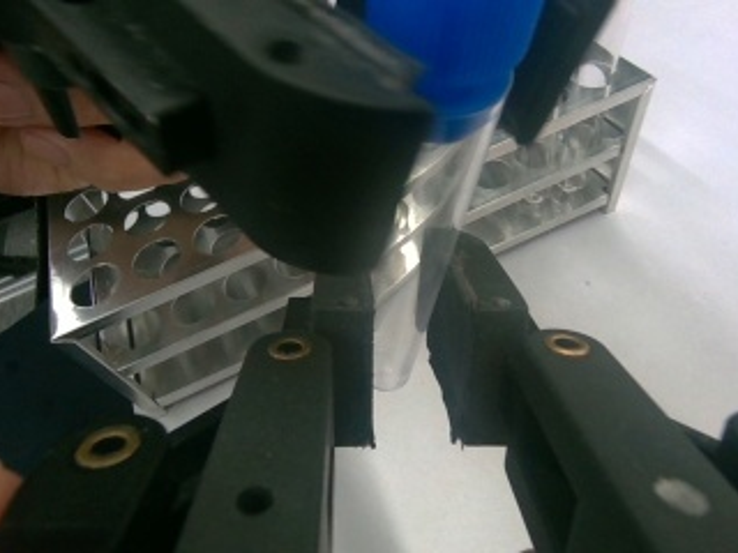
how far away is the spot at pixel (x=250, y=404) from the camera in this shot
6.1 cm
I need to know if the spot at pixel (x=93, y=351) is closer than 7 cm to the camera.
no
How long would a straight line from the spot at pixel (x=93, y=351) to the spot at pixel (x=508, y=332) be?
15.7 cm
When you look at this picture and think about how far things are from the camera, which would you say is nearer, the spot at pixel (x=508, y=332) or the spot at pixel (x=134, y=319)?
the spot at pixel (x=508, y=332)
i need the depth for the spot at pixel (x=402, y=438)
19.9 cm
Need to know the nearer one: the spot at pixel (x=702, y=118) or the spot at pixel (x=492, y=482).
the spot at pixel (x=492, y=482)
